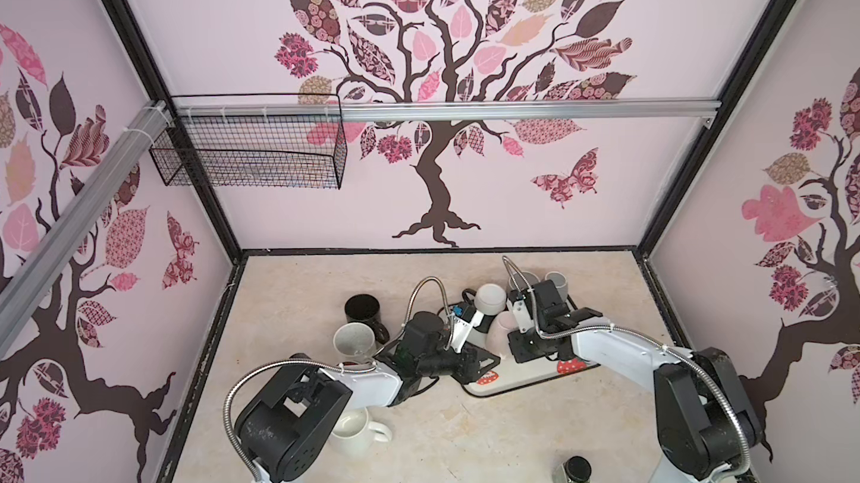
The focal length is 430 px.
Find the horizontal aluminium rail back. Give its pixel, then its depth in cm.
(424, 110), 94.5 cm
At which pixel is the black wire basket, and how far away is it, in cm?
(229, 140), 96.2 cm
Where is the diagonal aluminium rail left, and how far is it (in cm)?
(154, 120), 84.5 cm
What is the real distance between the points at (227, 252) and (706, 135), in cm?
124.3
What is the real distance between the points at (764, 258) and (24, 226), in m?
1.263
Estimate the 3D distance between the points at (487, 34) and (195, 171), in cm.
71.6
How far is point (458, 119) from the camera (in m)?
0.990
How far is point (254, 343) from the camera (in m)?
1.041
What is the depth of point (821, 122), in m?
0.733
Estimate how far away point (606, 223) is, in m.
1.237
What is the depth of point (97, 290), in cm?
74.7
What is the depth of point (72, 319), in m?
0.696
